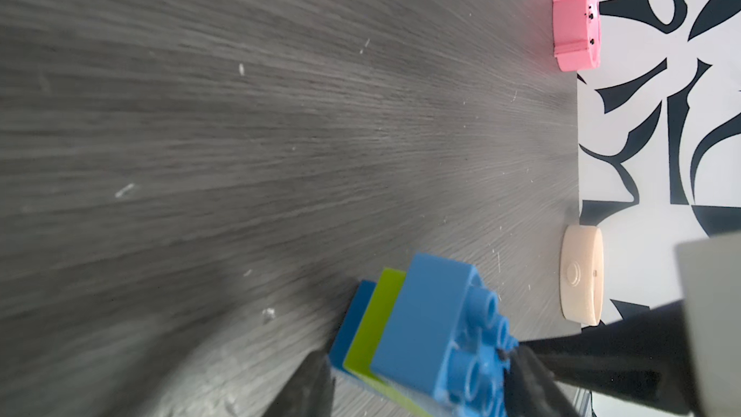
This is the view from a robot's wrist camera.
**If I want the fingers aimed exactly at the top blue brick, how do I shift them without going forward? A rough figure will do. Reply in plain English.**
The lateral and vertical move bringing the gripper in line with the top blue brick is 1 centimetre right and 2 centimetres up.

